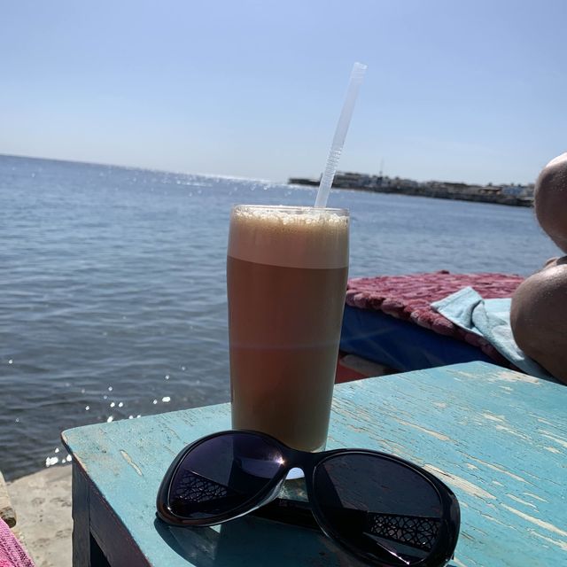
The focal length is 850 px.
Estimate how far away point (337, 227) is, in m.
0.45
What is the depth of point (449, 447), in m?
0.47
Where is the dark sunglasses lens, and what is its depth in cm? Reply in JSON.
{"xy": [378, 507], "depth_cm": 41.9}
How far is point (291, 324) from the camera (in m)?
0.44
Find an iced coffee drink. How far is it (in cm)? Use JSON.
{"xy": [285, 317], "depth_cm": 44.0}
